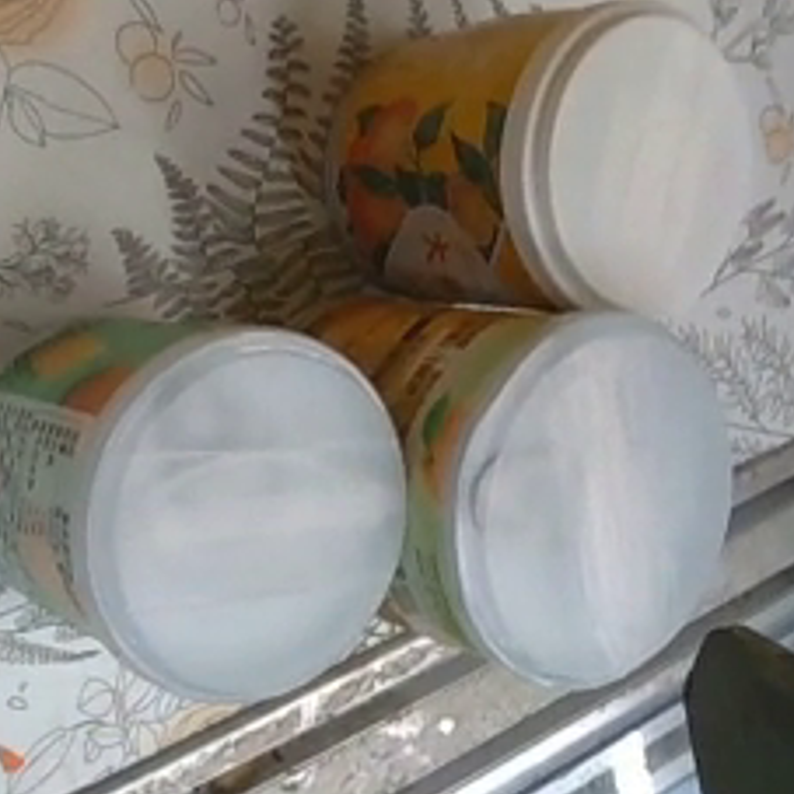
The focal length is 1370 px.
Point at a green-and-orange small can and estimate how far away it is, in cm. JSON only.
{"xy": [187, 512], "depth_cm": 23.3}
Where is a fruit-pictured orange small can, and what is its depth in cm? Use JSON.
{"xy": [547, 162], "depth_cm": 26.5}
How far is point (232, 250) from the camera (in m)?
0.313
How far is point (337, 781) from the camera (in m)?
0.354
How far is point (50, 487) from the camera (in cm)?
24.3
